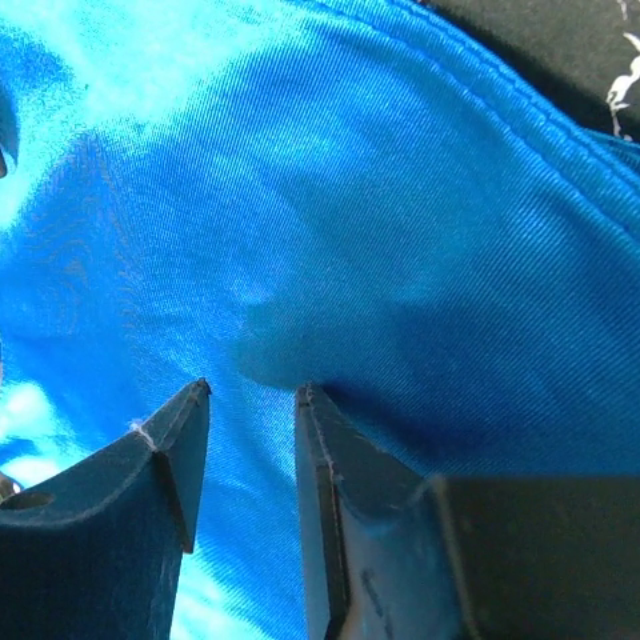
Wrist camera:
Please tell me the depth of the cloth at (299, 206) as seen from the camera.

4.8 in

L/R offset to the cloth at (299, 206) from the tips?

0.5 in to the right

